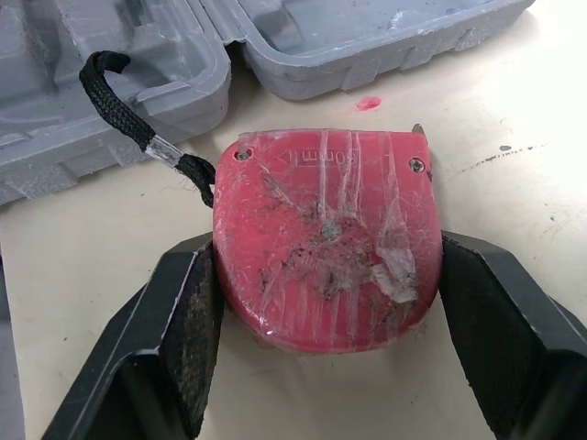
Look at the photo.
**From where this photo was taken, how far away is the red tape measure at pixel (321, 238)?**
roughly 8.5 cm

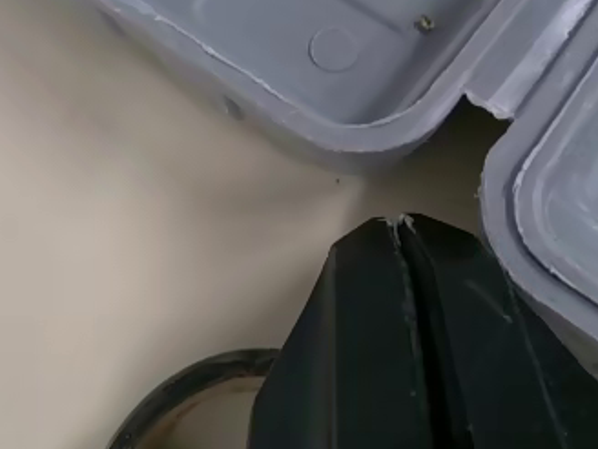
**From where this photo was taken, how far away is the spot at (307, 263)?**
roughly 10.1 cm

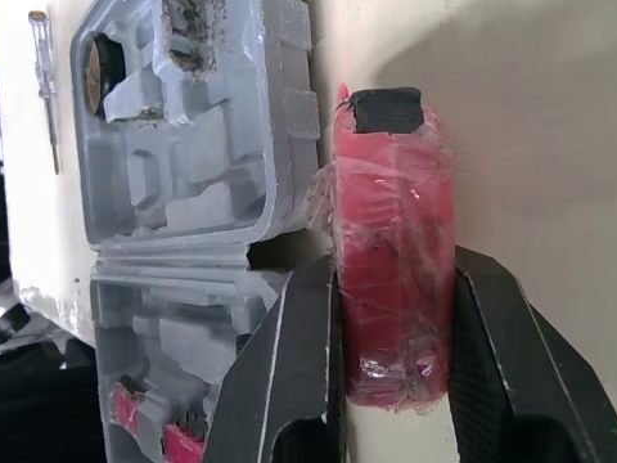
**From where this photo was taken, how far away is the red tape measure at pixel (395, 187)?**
roughly 7.5 cm

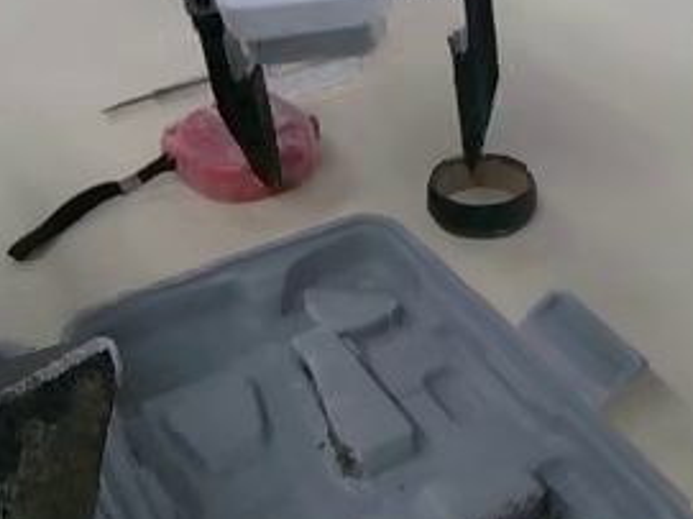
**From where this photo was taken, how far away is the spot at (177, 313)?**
roughly 32.2 cm

